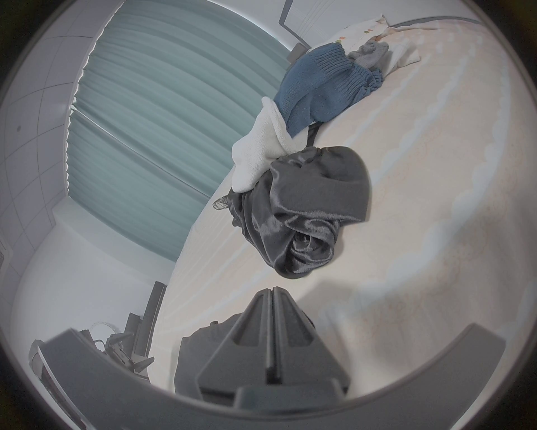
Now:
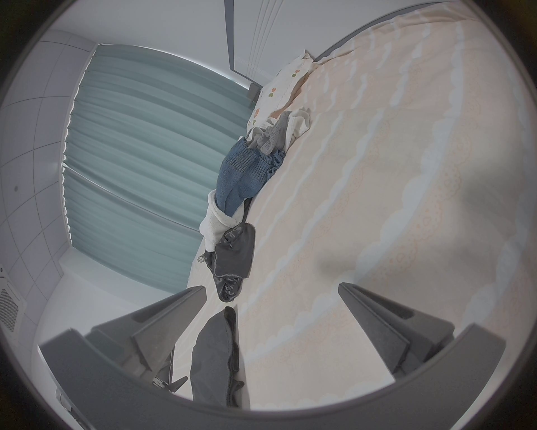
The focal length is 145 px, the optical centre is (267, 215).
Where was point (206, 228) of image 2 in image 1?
[249, 143]
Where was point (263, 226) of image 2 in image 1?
[380, 139]
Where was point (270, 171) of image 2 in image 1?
[365, 89]
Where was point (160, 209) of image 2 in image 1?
[166, 163]
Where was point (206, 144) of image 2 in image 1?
[233, 99]
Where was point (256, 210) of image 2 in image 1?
[344, 130]
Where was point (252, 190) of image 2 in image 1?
[330, 109]
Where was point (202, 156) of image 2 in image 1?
[225, 111]
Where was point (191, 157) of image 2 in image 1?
[212, 111]
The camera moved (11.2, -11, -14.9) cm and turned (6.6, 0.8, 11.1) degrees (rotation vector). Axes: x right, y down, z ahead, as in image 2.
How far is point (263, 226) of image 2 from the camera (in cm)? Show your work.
In image 1: (380, 139)
Lens distortion: too large to triangulate
Depth ≈ 28.0 cm
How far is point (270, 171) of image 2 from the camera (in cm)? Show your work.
In image 1: (365, 89)
Lens distortion: too large to triangulate
Depth ≈ 34.3 cm
